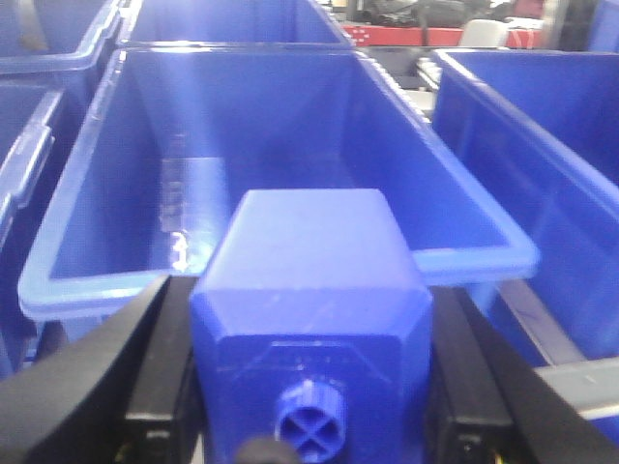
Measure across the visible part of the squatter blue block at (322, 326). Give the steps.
Physical size ≈ 4.2 cm
Edges: (191, 326), (430, 326)
Apparent size = 430 − 191 = 239 px
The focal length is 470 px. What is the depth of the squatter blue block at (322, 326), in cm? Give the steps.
Depth = focal length × physical size / apparent size = 470 × 4.2 / 239 = 8.3 cm
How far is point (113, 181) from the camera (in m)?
0.49
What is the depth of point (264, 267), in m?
0.09
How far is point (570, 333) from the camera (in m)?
0.47
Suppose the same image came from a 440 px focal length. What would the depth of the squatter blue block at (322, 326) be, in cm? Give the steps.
Depth = focal length × physical size / apparent size = 440 × 4.2 / 239 = 7.7 cm
